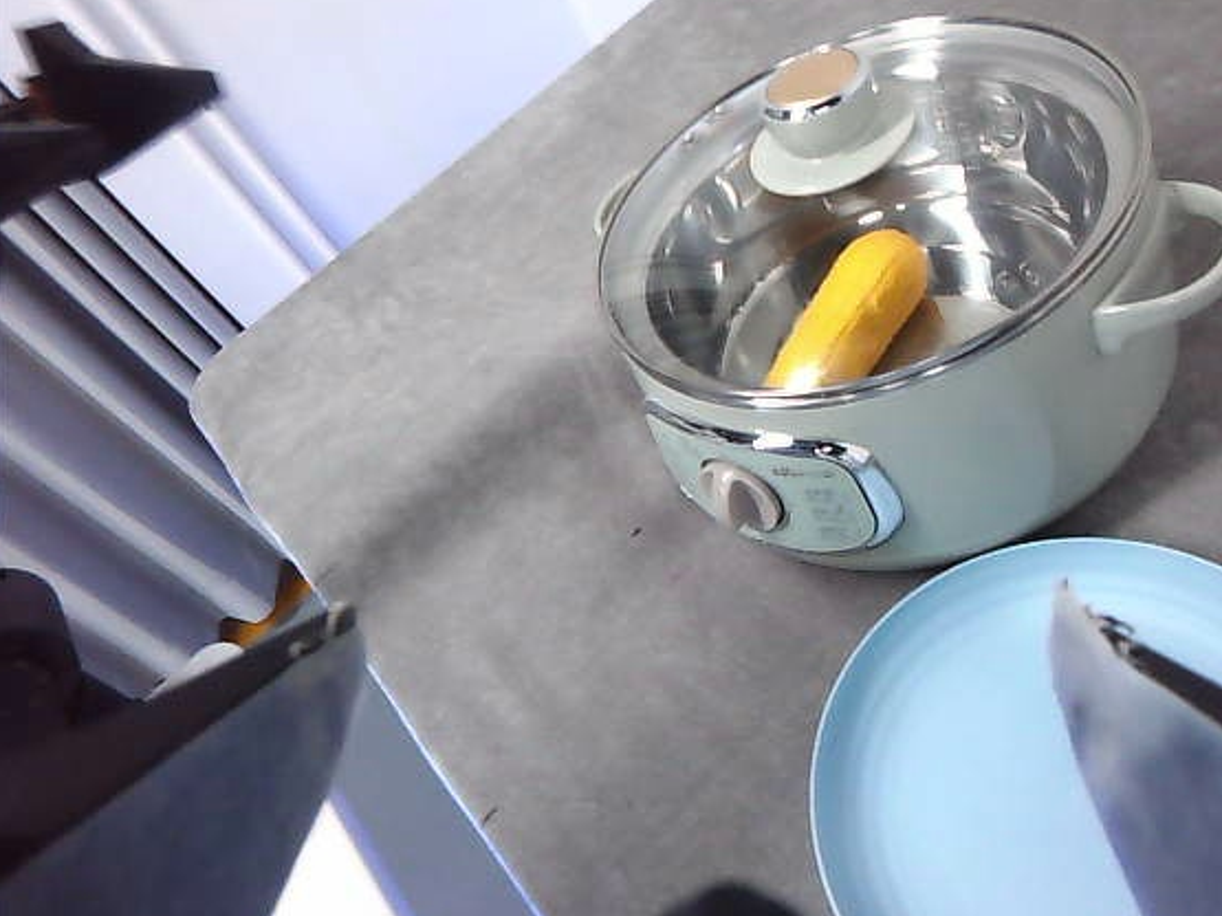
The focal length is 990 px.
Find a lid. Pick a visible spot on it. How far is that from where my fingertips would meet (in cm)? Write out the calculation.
Where the fingertips would meet: at (714, 631), depth ≈ 13.4 cm
Lid: at (985, 139), depth ≈ 47.3 cm
Forward = object depth − fingertip depth = 47.3 − 13.4 = 33.9 cm
Right of the fingertips ≈ 12.8 cm
Down from the fingertips ≈ -16.9 cm
Total distance = √(forward² + right² + down²) = √(33.9² + 12.8² + (-16.9)²) = 40.0 cm
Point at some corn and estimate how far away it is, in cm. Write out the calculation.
Location: (870, 289)
Opposite edges: (815, 296), (889, 344)
Size in pixels = √((889 − 815)² + (344 − 296)²) = 88 px
Actual size ≈ 4.2 cm
Depth = focal length × actual size ÷ size in pixels = 990 × 4.2 ÷ 88 = 47.2 cm
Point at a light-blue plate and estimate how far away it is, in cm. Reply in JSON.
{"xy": [965, 855], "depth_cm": 37.3}
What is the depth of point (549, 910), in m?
0.424
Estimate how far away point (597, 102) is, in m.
0.878
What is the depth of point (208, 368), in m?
0.825
